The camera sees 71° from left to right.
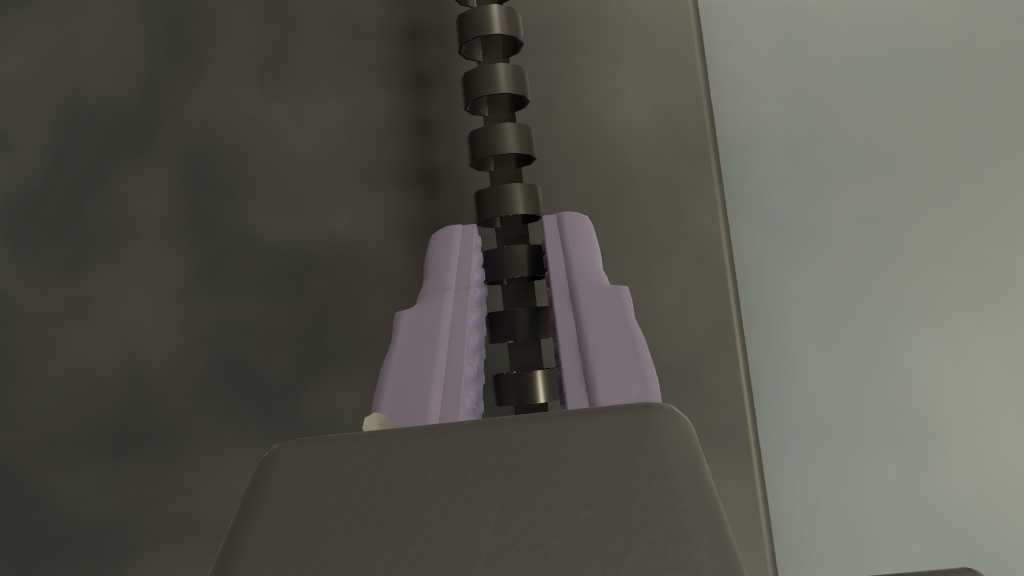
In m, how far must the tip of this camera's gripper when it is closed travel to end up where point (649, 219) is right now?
0.048

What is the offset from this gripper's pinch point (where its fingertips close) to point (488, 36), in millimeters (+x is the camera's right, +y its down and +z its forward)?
(-6, -54, 10)

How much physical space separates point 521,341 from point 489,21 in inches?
2.93

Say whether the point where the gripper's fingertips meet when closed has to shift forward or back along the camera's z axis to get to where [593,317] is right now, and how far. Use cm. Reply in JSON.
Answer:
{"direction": "back", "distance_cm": 4.8}

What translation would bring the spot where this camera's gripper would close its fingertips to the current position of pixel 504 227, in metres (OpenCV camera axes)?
(-0.002, -0.006, 0.006)

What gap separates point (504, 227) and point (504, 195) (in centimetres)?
1.5

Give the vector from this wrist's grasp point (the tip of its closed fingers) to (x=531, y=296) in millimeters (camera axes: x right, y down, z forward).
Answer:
(4, 11, 4)

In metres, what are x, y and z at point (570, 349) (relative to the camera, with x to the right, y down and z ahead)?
(0.009, 0.010, 0.115)

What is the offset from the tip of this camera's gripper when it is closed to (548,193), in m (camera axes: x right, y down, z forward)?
(0.010, -0.018, 0.031)

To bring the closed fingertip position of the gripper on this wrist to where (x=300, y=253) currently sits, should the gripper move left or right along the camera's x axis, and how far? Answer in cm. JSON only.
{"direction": "left", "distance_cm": 6.0}

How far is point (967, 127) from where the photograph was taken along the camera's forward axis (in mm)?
276

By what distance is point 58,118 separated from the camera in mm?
209

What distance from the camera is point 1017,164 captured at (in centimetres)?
27.4

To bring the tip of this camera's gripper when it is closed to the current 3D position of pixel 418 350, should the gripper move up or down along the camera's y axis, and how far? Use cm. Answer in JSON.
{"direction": "down", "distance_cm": 1.9}

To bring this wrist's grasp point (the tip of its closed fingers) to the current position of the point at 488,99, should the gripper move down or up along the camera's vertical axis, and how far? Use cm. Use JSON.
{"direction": "up", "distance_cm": 3.8}

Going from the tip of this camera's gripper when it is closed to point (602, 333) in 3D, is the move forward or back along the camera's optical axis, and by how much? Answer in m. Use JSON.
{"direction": "back", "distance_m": 0.053}

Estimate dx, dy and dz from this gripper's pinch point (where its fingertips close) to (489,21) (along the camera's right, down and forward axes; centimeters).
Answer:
(-0.5, -5.2, -0.5)

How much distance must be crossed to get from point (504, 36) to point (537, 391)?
0.088 meters

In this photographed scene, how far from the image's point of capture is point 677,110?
0.199 m

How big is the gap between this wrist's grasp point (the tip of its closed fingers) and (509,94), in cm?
4.0
